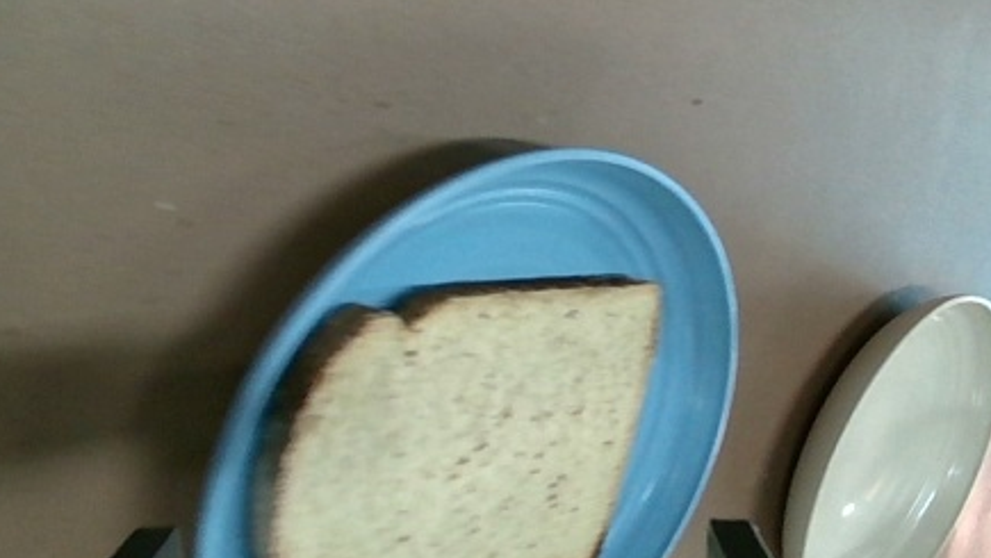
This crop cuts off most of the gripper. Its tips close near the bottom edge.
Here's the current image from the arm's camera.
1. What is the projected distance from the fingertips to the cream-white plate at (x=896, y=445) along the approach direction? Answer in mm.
328 mm
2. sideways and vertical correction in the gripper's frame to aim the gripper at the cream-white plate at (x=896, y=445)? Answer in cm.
right: 23.1 cm, down: 10.0 cm
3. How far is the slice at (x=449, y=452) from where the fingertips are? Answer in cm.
10.3 cm
